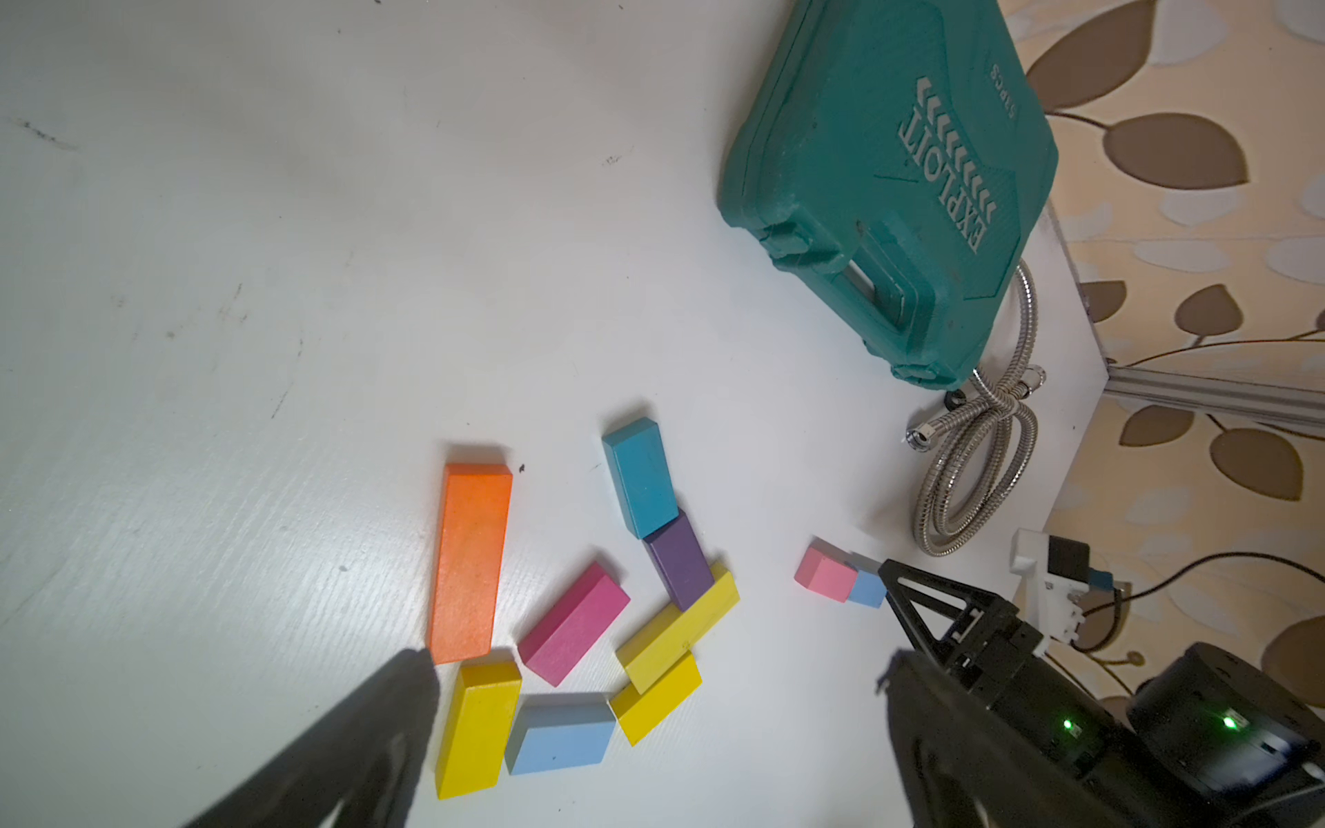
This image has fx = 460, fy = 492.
Q1. What's the small light blue block at pixel (637,461)'s width? Measure in metres. Round it. Return JSON.
A1. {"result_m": 0.03}

Q2. How much jaw opening does the pink block at pixel (591,605) require? Measure in metres. Round it. Return JSON.
A2. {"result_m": 0.03}

Q3. Tell me which is bigger: the small light blue block at pixel (637,461) or the orange block at pixel (476,498). Return JSON.
A3. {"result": "orange block"}

Q4. What distance is the pink block at pixel (591,605) from the camera at? Measure in metres. Round it. Return JSON.
A4. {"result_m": 0.26}

